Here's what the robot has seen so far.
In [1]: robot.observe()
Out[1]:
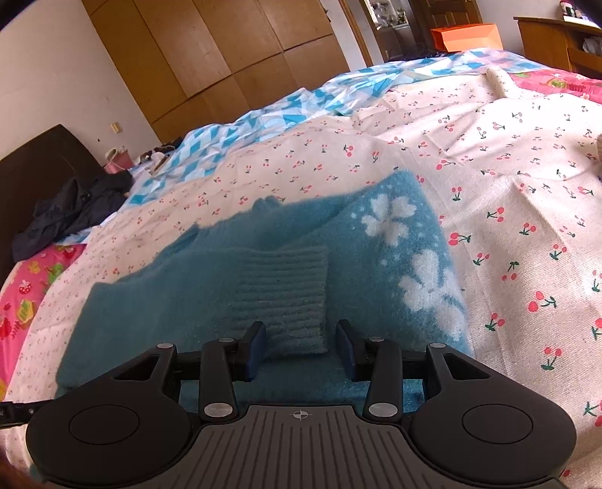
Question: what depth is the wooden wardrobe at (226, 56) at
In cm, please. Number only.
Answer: 158.4

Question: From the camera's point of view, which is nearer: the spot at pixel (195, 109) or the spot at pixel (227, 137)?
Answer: spot at pixel (227, 137)

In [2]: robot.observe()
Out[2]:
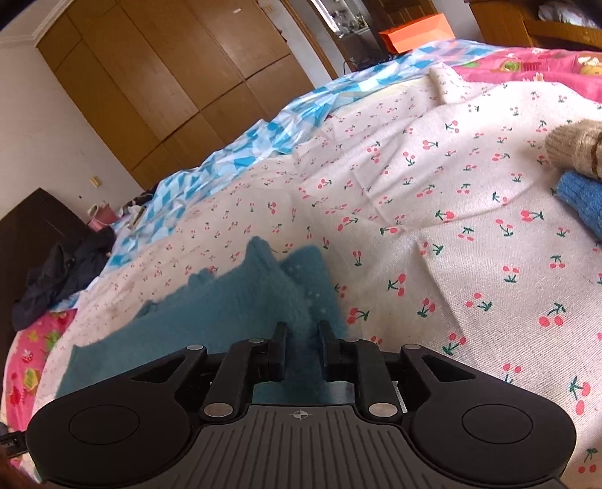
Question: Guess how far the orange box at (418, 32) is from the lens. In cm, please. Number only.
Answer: 63.6

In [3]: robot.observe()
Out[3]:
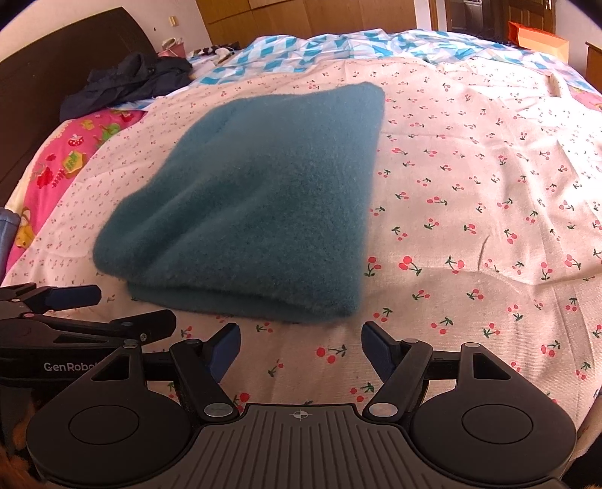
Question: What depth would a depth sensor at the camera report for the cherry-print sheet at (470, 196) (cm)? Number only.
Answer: 21.7

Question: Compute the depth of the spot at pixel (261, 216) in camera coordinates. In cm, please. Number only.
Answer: 16.6

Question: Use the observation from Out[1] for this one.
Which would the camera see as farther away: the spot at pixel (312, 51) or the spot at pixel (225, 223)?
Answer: spot at pixel (312, 51)

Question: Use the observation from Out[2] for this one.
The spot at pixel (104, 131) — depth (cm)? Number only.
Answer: 168.1

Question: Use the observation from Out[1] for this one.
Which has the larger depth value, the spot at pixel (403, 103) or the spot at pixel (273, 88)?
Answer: spot at pixel (273, 88)

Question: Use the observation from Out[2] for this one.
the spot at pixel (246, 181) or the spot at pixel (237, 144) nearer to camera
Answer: spot at pixel (246, 181)

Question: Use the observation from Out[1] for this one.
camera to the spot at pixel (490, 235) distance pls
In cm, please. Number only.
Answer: 15.7

